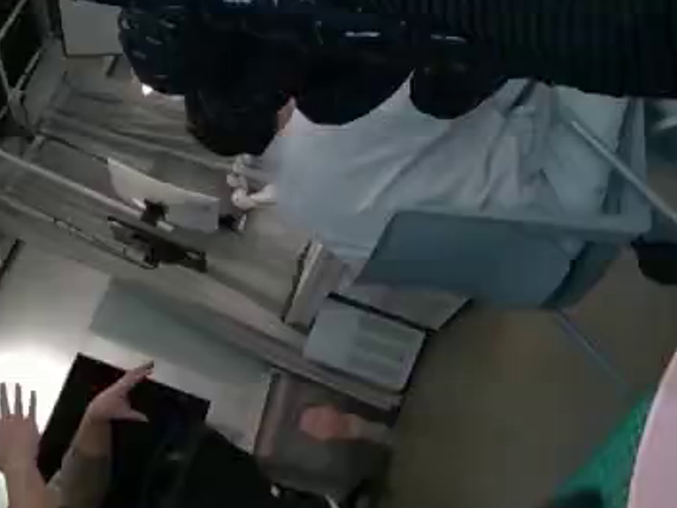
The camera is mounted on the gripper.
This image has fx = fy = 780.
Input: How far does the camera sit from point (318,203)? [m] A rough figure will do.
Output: 1.36
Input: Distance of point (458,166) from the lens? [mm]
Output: 1348
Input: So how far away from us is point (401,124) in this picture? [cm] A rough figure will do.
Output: 131
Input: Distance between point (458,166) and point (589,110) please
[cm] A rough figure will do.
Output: 26
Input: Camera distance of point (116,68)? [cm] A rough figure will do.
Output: 463
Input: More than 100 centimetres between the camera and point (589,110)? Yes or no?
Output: Yes.
